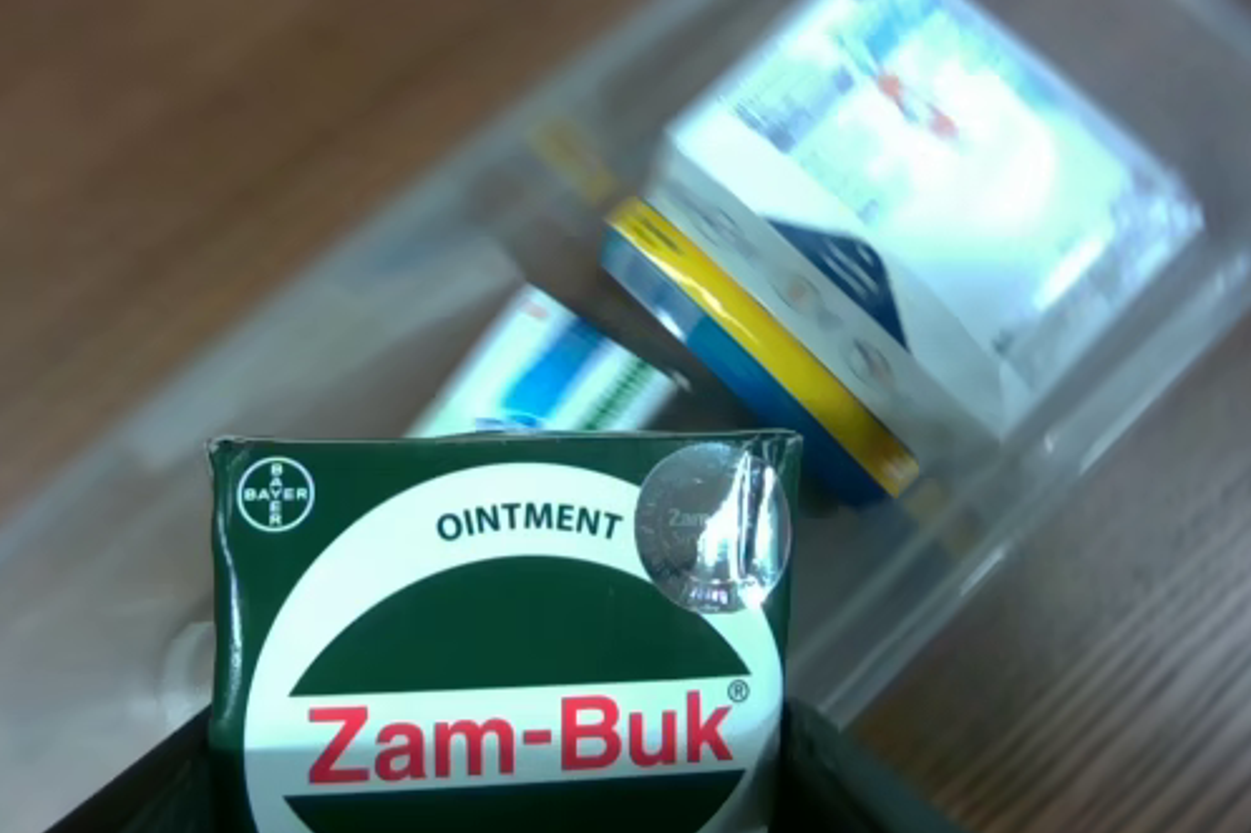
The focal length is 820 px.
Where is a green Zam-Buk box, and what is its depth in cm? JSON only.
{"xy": [502, 600], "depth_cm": 8.3}
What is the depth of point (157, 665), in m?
0.244
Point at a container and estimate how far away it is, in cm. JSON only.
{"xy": [26, 675], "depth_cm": 24.4}
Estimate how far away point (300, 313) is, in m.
0.269
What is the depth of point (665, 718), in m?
0.084
